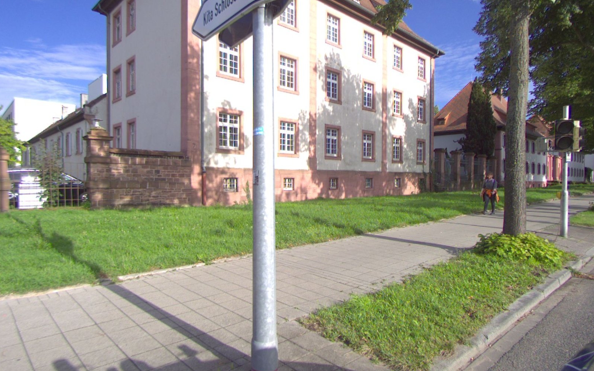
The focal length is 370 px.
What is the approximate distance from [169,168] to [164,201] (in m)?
1.31

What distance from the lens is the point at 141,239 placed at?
710 cm

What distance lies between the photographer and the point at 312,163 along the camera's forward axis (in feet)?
68.4

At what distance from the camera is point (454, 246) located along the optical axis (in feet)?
25.0

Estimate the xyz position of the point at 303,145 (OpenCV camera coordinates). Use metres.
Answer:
(0.38, -2.16, 20.39)

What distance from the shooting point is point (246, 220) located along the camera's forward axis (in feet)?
30.1

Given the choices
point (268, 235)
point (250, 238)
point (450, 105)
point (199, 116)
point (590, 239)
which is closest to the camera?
point (250, 238)

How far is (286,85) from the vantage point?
2607 millimetres

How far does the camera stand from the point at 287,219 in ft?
31.8

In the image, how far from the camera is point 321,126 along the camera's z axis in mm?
21386

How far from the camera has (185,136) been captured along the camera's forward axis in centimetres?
1548

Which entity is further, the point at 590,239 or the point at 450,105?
the point at 450,105

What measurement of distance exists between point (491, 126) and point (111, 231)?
140ft

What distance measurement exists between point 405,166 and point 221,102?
16.6 meters

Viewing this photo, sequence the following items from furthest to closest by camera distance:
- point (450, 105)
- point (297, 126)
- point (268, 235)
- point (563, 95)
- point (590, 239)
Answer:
point (450, 105) > point (563, 95) > point (297, 126) > point (590, 239) > point (268, 235)

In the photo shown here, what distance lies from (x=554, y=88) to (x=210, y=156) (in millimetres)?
21202

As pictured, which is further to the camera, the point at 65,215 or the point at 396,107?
the point at 396,107

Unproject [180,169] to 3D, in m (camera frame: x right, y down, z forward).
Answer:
(-4.77, -0.62, 14.91)

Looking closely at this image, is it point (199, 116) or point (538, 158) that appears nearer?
point (199, 116)

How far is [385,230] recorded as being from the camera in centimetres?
957

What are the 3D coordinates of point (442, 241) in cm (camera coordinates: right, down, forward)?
(318, 117, 819)

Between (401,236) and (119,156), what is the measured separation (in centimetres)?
1030

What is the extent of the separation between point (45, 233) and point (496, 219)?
12.7 metres
